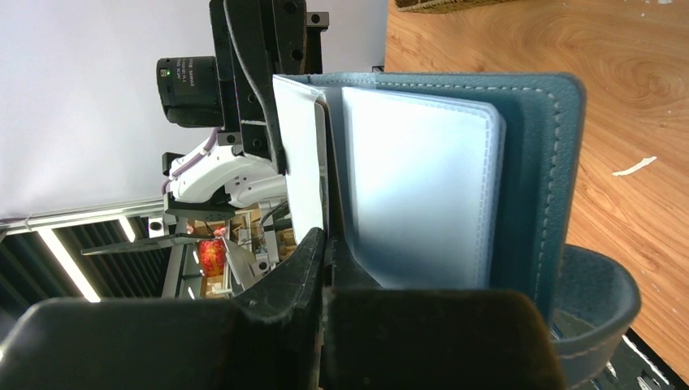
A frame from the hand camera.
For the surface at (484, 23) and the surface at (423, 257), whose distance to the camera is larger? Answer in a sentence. That would be the surface at (484, 23).
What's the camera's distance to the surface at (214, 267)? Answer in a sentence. The surface at (214, 267) sits about 4243 millimeters away.
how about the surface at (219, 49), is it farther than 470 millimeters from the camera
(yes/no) No.
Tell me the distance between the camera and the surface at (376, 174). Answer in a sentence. That's 117 millimeters.
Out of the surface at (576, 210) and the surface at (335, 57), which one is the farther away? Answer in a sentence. It would be the surface at (335, 57).
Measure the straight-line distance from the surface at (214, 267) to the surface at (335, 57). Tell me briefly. Roughly 3979 millimeters.
